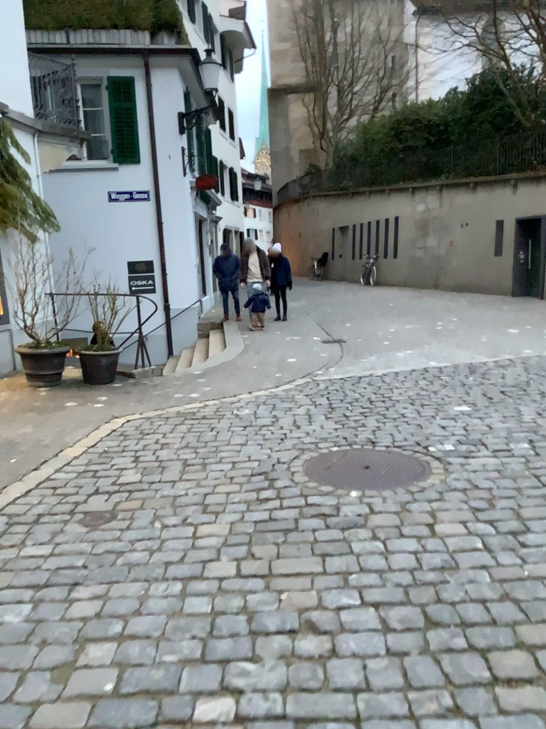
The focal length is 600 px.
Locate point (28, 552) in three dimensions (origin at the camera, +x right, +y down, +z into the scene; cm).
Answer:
(-111, 89, 274)

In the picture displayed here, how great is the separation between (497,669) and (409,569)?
607 millimetres

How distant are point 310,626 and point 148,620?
585mm

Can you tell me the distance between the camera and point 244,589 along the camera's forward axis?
2.34m

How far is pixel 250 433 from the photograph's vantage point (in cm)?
454

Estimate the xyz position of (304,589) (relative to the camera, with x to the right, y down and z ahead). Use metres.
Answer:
(0.13, 0.90, 2.32)

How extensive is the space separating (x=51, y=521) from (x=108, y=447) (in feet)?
4.18

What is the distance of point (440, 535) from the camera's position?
2.69 m

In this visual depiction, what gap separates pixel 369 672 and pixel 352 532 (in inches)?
37.1

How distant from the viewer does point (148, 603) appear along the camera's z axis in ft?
7.47

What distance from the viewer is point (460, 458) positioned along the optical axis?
369cm

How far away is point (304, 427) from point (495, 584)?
2418 mm

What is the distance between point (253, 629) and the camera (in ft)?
6.85

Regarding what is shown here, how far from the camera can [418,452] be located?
3.85m

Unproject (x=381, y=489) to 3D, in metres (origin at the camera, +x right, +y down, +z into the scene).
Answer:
(0.59, 0.72, 3.26)

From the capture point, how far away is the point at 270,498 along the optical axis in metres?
3.24

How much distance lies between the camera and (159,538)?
9.25 ft
